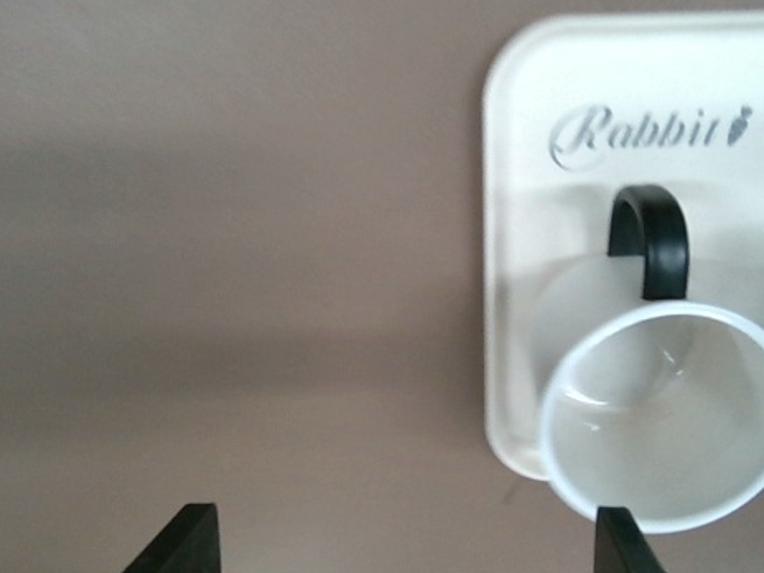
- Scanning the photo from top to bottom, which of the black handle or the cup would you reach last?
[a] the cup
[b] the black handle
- a
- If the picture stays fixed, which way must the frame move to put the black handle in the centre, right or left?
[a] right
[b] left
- a
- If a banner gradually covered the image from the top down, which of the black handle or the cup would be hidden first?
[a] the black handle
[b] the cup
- a
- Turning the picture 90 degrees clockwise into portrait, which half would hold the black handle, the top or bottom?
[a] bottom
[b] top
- a
